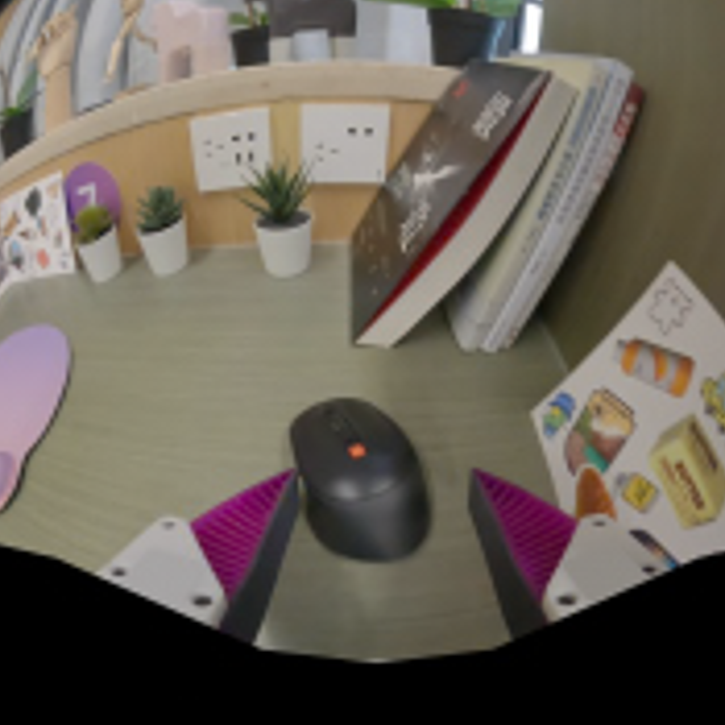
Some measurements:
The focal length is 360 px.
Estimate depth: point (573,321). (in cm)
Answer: around 26.5 cm
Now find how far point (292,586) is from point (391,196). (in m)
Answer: around 0.322 m
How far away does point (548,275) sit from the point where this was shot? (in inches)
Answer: around 9.4 in
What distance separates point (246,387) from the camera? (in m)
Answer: around 0.263 m
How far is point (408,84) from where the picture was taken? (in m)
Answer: around 0.277 m
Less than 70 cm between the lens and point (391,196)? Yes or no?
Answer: yes
